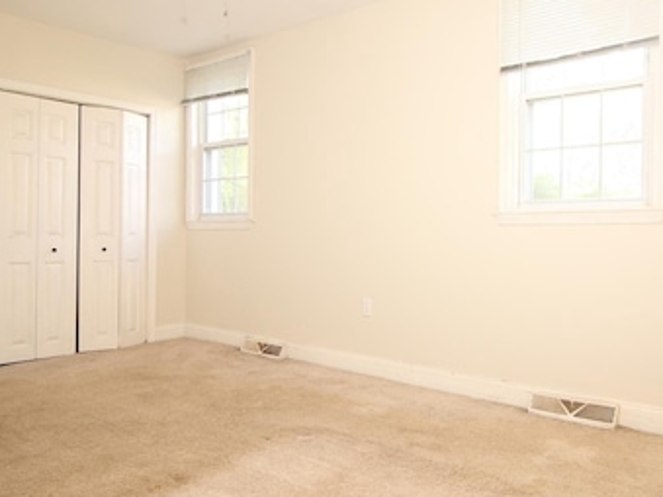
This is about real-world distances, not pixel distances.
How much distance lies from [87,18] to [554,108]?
381cm

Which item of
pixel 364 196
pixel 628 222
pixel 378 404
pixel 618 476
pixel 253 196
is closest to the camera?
pixel 618 476

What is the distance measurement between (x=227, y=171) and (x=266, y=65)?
3.71ft

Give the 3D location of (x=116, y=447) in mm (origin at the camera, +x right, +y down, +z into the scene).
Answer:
(-1014, 961, 2779)

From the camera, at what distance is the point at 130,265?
5.38 meters

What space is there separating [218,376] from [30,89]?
112 inches

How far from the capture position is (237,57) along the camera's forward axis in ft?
16.8

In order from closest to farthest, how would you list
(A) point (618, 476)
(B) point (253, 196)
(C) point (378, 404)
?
1. (A) point (618, 476)
2. (C) point (378, 404)
3. (B) point (253, 196)

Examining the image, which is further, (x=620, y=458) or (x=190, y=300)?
(x=190, y=300)

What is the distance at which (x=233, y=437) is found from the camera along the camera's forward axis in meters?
2.84

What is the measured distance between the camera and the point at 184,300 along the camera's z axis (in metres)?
5.73

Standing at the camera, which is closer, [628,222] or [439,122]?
[628,222]

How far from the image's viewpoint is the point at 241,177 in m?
5.29

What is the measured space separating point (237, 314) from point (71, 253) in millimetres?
1499

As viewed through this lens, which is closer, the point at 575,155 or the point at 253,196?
the point at 575,155

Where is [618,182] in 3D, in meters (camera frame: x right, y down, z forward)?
(1.63, -0.37, 2.83)

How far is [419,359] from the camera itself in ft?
12.2

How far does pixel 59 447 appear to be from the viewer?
2.81m

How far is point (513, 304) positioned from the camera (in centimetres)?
320

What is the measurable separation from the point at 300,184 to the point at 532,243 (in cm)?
212

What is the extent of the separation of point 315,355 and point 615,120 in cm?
280

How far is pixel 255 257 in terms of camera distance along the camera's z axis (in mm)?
4991

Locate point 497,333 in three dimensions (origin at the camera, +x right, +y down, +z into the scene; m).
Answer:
(1.06, 0.54, 3.28)
